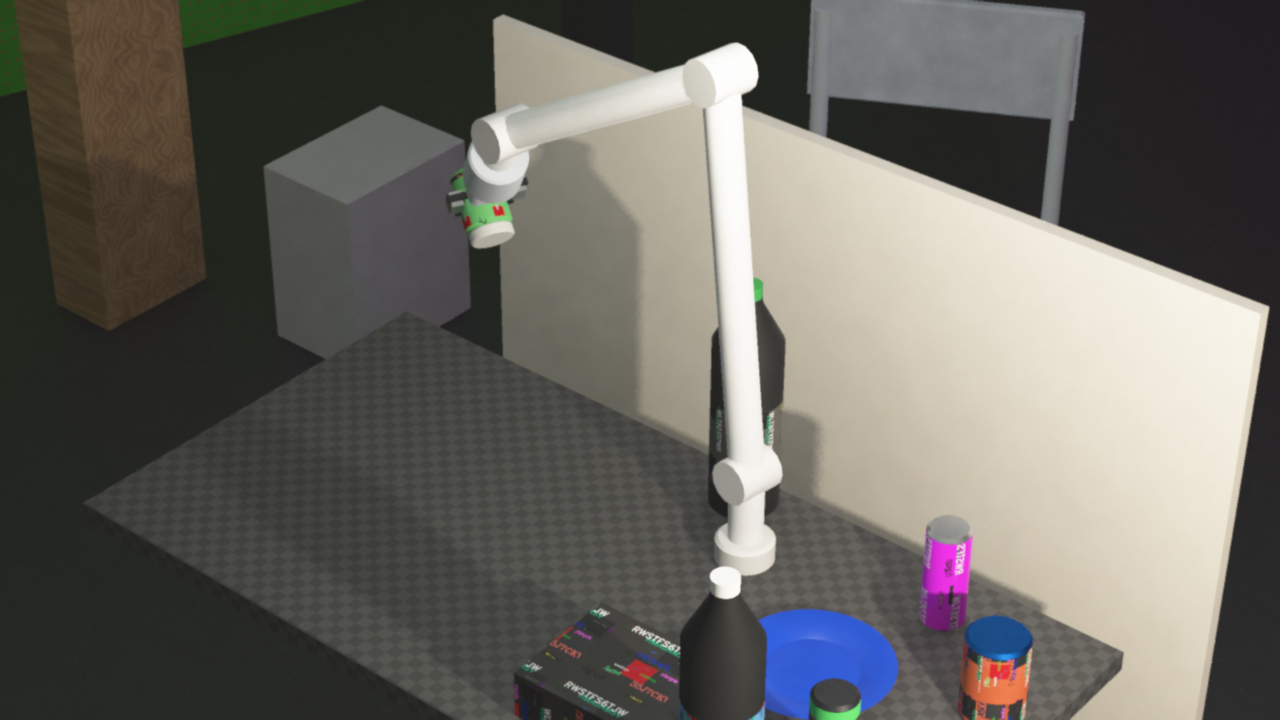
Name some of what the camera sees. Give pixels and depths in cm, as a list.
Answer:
- can (946, 573): 294.4 cm

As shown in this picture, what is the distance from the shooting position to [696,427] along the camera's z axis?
3593 millimetres

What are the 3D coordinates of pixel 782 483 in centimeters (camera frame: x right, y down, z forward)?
(19.3, 16.7, 352.8)

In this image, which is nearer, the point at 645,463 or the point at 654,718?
the point at 654,718

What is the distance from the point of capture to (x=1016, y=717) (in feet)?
9.338

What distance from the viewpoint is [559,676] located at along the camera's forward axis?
283.2cm

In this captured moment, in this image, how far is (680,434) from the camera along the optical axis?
3621 millimetres

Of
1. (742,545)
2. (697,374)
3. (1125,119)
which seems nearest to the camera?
(742,545)

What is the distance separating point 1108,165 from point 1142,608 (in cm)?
226.2

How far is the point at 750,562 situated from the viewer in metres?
3.065

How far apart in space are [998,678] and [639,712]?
1.274ft

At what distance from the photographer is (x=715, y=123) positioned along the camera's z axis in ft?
9.222

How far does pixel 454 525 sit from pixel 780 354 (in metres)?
0.452

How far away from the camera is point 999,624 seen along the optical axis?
2834 mm

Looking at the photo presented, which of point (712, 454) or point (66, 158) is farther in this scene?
point (66, 158)

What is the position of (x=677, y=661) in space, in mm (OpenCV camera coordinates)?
(41, 330, 2854)

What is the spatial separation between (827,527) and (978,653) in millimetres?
402

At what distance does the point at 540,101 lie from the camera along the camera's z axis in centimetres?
351.2
